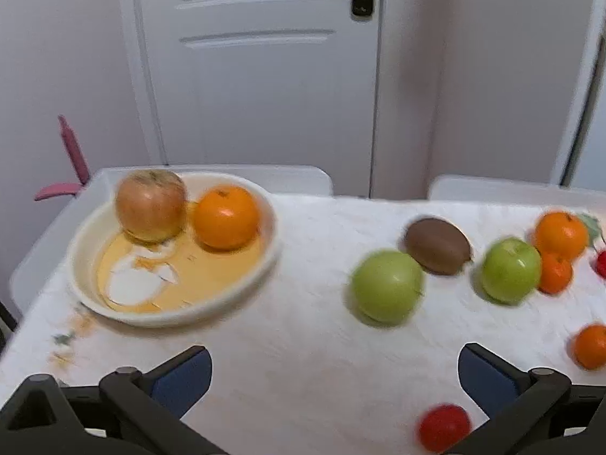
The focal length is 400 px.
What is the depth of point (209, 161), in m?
1.386
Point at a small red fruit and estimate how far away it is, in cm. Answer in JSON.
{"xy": [444, 426], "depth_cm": 21.7}
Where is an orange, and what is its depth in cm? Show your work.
Location: (226, 217)
Edge pixels: (191, 217), (259, 217)
Size in the image = 259 - 191 = 68 px
Physical size ~ 6.1 cm
Depth = focal length * physical size / size in the image = 400 * 6.1 / 68 = 35.9 cm
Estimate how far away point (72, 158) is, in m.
0.500
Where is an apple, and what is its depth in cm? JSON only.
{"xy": [510, 272], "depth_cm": 29.8}
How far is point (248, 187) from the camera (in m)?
0.390
